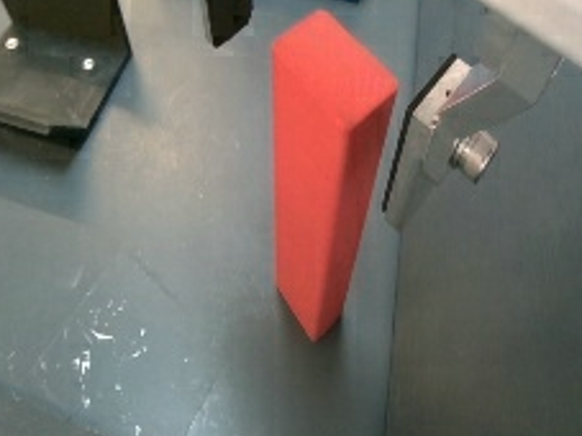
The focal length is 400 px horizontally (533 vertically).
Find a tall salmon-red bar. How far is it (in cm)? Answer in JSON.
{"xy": [334, 101], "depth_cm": 13.0}
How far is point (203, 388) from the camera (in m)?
0.234
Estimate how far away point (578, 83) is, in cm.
21.8
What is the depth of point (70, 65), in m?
0.344
